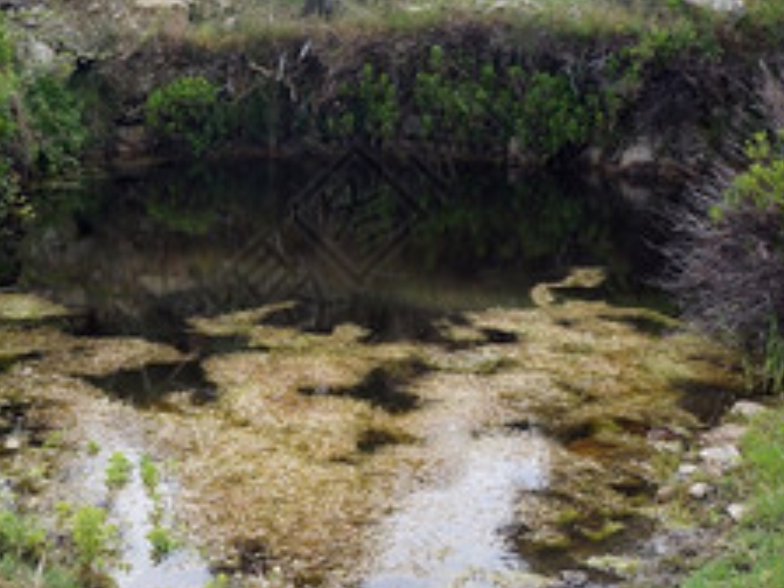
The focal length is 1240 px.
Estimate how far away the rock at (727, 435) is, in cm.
950.8
